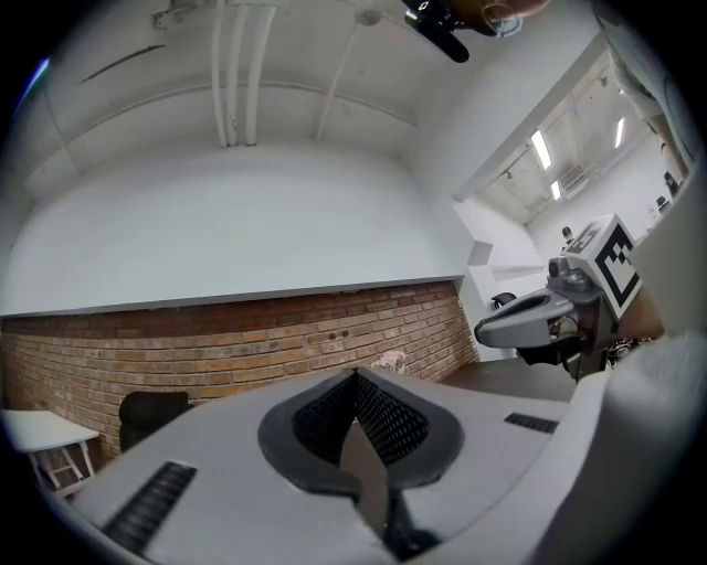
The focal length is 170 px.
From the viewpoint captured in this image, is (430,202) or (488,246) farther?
(430,202)

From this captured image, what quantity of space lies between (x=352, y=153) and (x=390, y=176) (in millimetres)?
476

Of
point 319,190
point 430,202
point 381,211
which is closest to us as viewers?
point 319,190

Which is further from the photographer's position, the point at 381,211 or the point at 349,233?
the point at 381,211

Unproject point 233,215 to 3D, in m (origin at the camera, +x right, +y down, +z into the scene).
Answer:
(-0.676, -0.373, 0.775)

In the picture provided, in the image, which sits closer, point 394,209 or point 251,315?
point 251,315

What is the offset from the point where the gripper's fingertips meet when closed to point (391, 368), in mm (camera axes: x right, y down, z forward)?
(175, 371, 647)

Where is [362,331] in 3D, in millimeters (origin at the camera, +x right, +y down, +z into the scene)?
(47, 277, 906)

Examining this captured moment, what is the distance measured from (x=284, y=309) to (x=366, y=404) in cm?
81.5

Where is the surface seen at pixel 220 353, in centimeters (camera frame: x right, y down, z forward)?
(-61.8, 33.1, 61.0)

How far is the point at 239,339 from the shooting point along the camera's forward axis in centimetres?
67.1

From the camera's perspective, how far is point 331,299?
0.925 meters

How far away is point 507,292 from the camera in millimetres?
1104

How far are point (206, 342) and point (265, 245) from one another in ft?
1.833

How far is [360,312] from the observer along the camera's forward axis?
37.35 inches

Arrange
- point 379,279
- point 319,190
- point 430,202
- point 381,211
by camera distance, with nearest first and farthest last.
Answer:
point 379,279, point 319,190, point 381,211, point 430,202

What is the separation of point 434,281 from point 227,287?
1383 mm

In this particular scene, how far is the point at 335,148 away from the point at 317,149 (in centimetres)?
23.2

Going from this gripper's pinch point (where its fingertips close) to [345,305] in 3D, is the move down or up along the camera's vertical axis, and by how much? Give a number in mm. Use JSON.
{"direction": "down", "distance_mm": 78}

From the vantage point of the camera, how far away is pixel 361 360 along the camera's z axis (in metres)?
0.831

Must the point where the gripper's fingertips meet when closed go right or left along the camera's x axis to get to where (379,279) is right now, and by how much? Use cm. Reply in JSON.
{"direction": "right", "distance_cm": 13.2}

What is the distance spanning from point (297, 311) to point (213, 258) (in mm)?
492

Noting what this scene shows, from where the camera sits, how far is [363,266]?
928mm

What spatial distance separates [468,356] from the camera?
1.087 meters

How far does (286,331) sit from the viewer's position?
0.768 metres

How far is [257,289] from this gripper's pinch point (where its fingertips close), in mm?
711

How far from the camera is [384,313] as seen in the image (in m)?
1.002
